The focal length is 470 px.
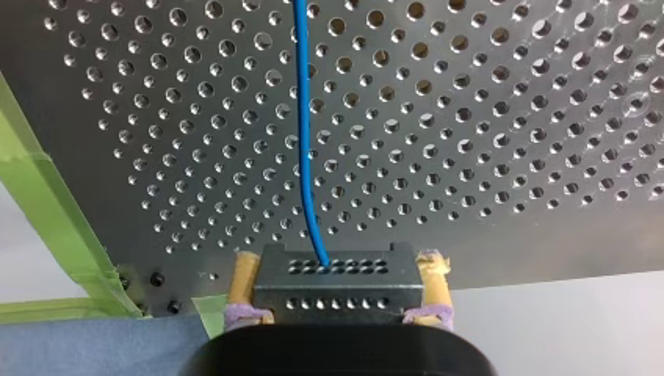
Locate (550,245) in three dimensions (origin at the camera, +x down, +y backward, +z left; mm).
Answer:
(29, -316, -145)

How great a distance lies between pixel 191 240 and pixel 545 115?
24.1cm

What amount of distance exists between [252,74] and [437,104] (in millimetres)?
104

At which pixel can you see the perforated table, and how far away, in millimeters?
(508, 118), 266 millimeters

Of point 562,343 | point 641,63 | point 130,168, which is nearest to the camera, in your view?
point 641,63

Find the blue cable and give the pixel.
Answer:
(304, 141)

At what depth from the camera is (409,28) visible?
9.54 inches

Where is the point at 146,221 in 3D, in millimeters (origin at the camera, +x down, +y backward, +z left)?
(14, -328, 130)

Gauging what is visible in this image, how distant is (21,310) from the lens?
400 millimetres

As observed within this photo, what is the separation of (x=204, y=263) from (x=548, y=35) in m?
0.264

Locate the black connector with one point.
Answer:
(332,289)

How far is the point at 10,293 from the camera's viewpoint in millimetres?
386

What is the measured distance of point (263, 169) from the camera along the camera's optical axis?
29.6cm

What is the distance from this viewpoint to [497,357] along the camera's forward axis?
1.291 ft

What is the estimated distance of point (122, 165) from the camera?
0.990ft

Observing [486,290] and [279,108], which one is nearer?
[279,108]

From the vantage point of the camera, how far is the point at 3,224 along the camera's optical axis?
0.339 m

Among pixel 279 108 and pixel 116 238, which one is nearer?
pixel 279 108

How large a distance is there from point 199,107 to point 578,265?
0.270m

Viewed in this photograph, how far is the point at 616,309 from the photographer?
13.72 inches
